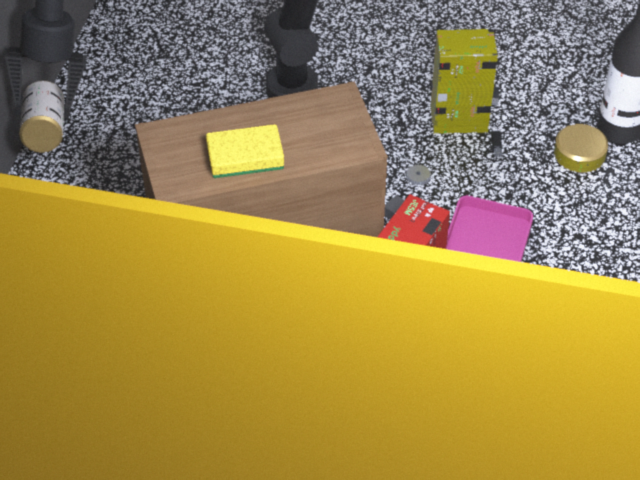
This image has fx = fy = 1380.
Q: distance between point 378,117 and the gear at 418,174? 15 centimetres
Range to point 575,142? 226 centimetres
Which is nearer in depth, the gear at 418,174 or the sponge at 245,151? the sponge
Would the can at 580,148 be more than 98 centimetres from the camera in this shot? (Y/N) Y
